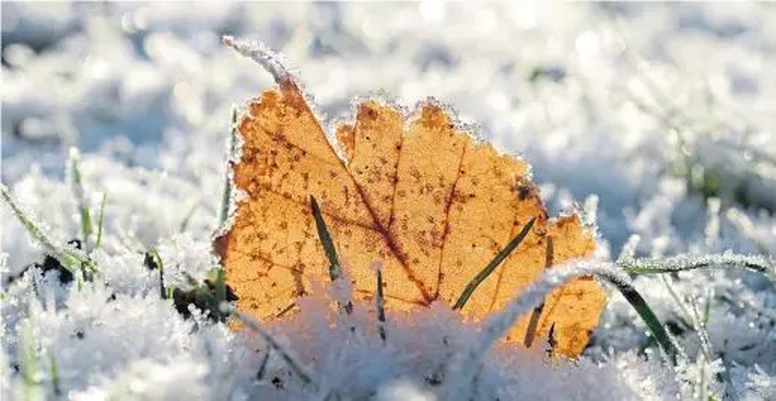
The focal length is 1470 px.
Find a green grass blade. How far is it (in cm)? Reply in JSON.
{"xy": [695, 263], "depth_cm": 19.1}
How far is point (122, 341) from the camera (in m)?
0.164
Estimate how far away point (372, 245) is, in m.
0.186
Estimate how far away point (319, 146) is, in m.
0.184
